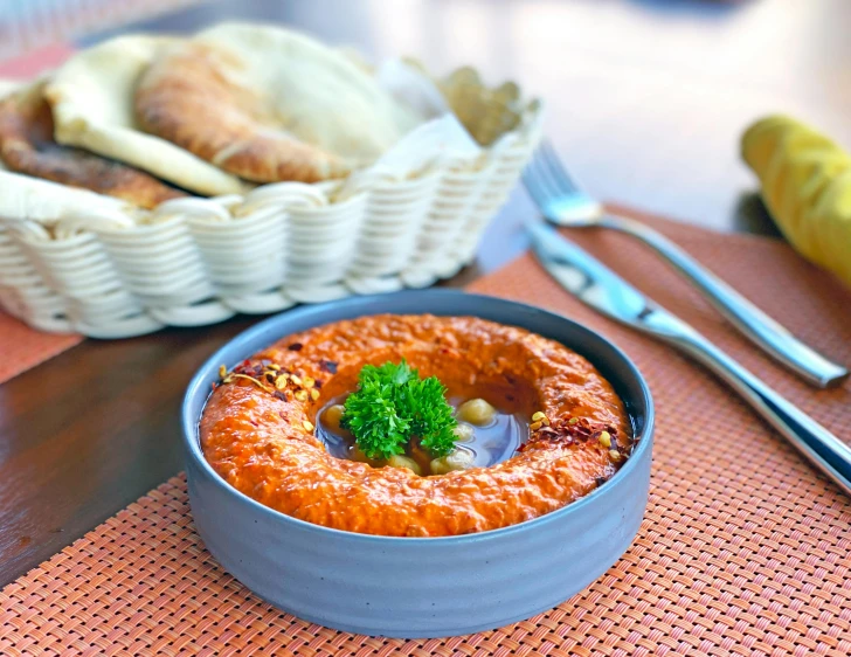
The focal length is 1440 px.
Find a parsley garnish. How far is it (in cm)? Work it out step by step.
Position in the image: (399, 412)
Edge pixels: (346, 400), (456, 424)
Size in the image = √((456 − 346)² + (424 − 400)²) = 113 px
Physical size ≈ 3.7 cm
Distance from the camera = focal length × physical size ÷ size in the image = 1440 × 3.7 ÷ 113 = 47.2 cm
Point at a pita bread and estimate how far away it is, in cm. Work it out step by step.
Position in the image: (269, 105)
Edge pixels: (140, 82), (414, 126)
Size in the image = √((414 − 140)² + (126 − 82)²) = 278 px
Physical size ≈ 12.1 cm
Distance from the camera = focal length × physical size ÷ size in the image = 1440 × 12.1 ÷ 278 = 62.7 cm
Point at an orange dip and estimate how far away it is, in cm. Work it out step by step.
Position in the image: (403, 497)
Edge pixels: (200, 427), (624, 427)
Size in the image = 624 − 200 = 424 px
Physical size ≈ 13.7 cm
Distance from the camera = focal length × physical size ÷ size in the image = 1440 × 13.7 ÷ 424 = 46.5 cm
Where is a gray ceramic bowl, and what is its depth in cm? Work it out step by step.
Position in the image: (421, 564)
Edge pixels: (196, 525), (645, 493)
Size in the image = √((645 − 196)² + (525 − 493)²) = 450 px
Physical size ≈ 13.3 cm
Distance from the camera = focal length × physical size ÷ size in the image = 1440 × 13.3 ÷ 450 = 42.6 cm
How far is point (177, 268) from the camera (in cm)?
56.4
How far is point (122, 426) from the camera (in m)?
0.536
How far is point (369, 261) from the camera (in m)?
0.610
